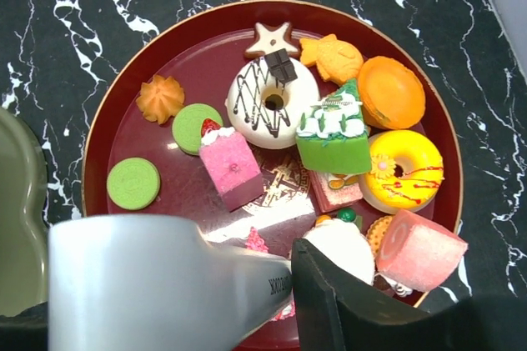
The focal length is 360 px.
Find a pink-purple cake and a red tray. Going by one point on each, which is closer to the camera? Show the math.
Pink-purple cake: pixel (228, 157), depth ≈ 25.1 cm
Red tray: pixel (195, 53), depth ≈ 32.8 cm
Comparison: 25.1 < 32.8
Closer to the camera: pink-purple cake
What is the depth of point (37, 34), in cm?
33.9
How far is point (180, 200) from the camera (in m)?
0.31
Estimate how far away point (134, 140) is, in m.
0.32
